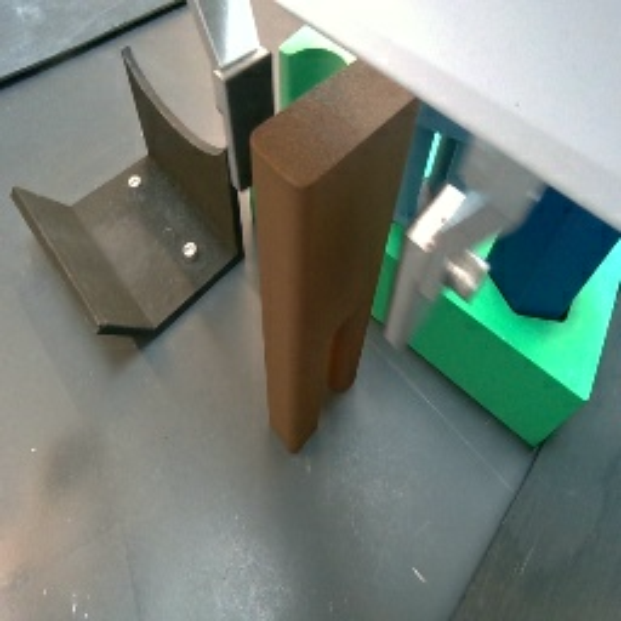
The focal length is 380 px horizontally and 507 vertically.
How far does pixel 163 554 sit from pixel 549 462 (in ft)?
0.697

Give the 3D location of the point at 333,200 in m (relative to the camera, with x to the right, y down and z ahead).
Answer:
(0.009, -0.024, 0.111)

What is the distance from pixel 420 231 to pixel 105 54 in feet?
1.418

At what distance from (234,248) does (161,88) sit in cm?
19.4

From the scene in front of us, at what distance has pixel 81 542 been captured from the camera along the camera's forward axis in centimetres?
19.7

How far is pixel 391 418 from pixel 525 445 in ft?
0.266

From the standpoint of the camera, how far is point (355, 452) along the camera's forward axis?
0.223 meters

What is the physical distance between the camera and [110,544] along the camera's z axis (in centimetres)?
19.7

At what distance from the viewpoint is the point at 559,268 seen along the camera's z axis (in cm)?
18.5

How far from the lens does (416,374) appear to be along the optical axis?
0.247m

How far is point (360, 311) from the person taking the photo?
0.610 feet

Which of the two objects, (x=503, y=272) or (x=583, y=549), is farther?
(x=503, y=272)

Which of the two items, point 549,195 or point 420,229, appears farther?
point 549,195

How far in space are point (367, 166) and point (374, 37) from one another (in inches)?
1.43

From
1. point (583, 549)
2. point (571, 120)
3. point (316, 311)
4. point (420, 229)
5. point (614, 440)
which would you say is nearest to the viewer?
point (571, 120)

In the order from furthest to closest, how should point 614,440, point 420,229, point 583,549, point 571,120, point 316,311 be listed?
point 614,440 → point 583,549 → point 316,311 → point 420,229 → point 571,120

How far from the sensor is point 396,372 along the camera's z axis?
0.811 ft

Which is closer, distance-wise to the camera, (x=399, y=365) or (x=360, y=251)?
(x=360, y=251)

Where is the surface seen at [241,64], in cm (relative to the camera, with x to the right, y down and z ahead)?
(-2.2, -6.7, 13.6)

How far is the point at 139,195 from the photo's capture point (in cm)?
30.1

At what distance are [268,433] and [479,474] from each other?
0.125 metres

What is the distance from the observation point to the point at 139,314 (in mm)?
247

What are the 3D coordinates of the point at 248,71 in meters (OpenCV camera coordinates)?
(-0.020, -0.065, 0.137)
